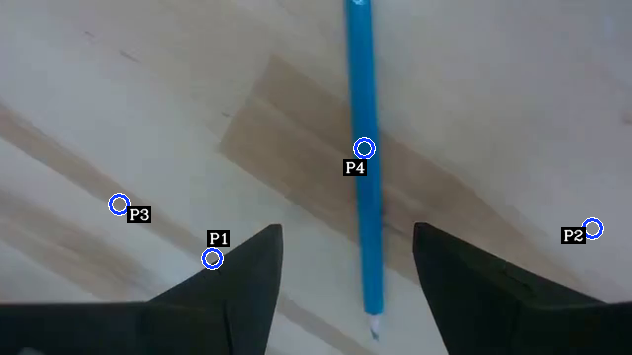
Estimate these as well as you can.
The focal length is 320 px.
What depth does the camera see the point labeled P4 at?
That's 0.104 metres.
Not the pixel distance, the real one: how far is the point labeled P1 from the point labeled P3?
Close to 0.042 metres.
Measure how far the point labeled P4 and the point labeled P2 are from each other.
0.081 metres or so.
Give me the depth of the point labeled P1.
The depth is 0.126 metres.
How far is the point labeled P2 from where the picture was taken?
Estimated at 0.105 metres.
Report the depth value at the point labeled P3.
Maybe 0.124 metres.
